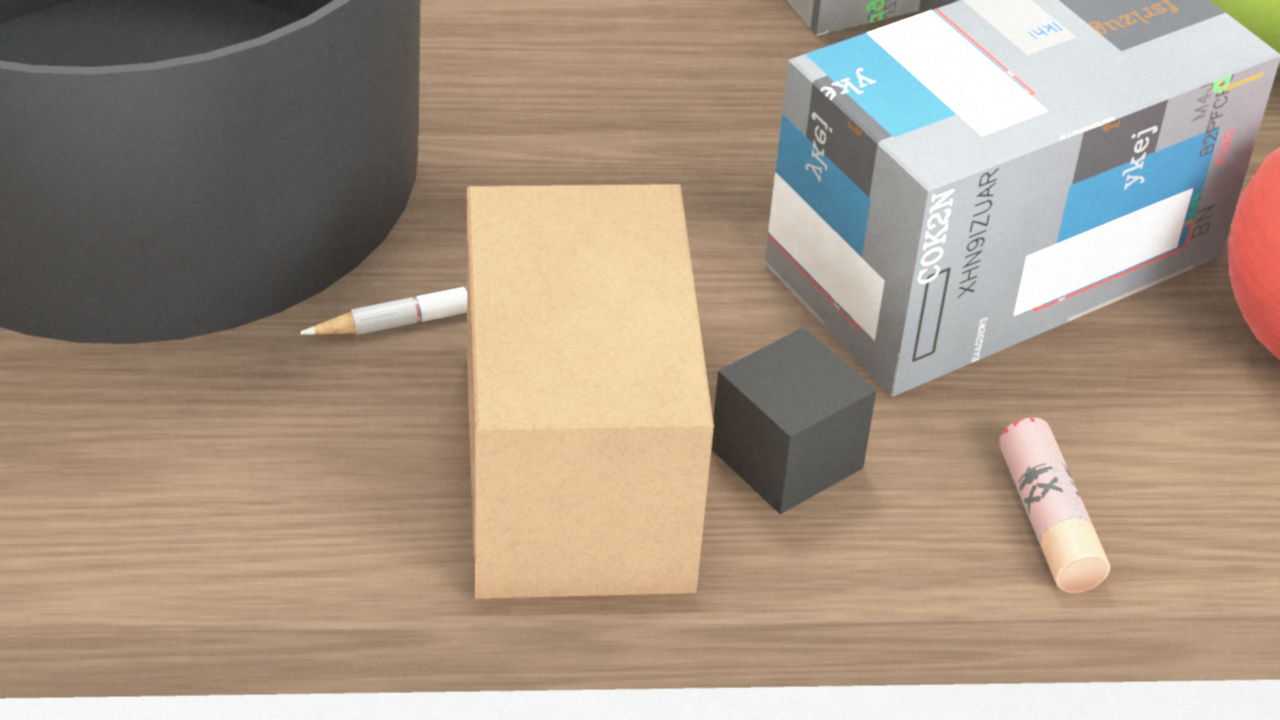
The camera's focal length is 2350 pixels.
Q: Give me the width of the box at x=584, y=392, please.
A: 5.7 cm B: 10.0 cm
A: A
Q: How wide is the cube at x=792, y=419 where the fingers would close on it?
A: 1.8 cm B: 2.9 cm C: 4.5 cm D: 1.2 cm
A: C
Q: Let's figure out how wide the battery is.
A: 1.4 cm
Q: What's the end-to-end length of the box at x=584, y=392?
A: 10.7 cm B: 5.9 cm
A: A
